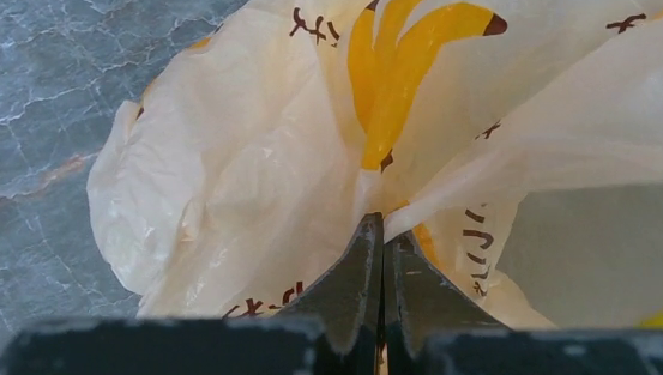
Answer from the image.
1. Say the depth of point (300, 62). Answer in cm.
around 18.2 cm
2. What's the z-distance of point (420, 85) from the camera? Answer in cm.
around 15.7 cm
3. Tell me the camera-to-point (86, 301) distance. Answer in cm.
around 23.6 cm
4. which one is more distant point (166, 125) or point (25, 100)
point (25, 100)
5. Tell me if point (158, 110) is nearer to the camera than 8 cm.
no
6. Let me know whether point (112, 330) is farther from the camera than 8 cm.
no
